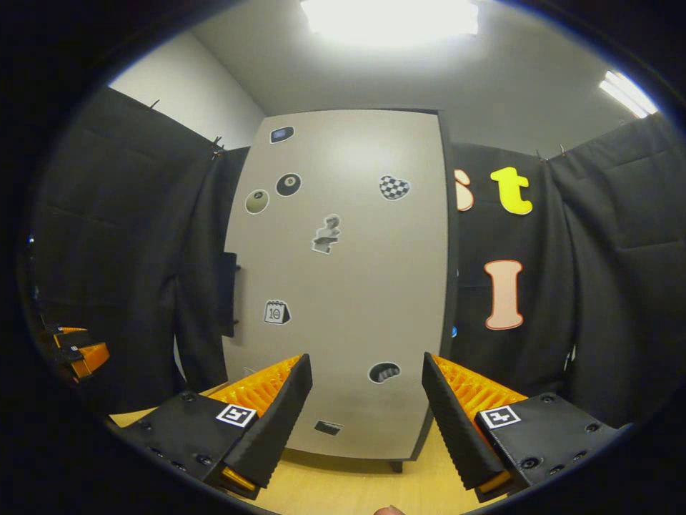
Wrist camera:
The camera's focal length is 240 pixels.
Operator: The surface at (291, 150) and the cabinet door at (353, 286): which of them is farther from the lens?
Robot: The surface at (291, 150)
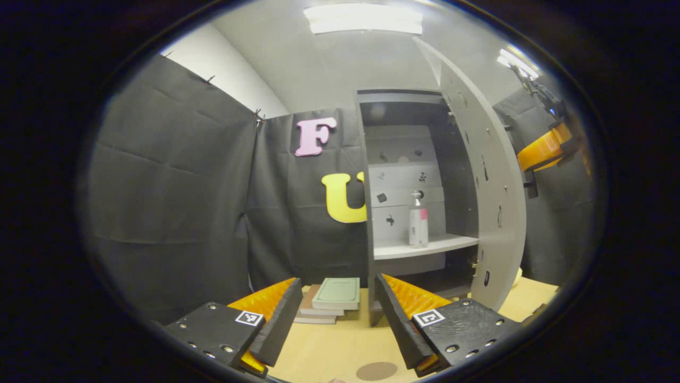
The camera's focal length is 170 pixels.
Operator: The surface at (247, 133) and the pink label at (424, 214): which of them is farther from the lens?
Robot: The surface at (247, 133)
